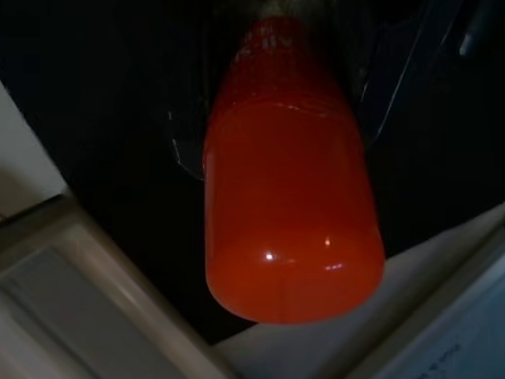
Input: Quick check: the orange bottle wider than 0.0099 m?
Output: yes
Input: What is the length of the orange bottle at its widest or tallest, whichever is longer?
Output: 0.051 m
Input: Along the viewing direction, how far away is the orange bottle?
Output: 0.061 m
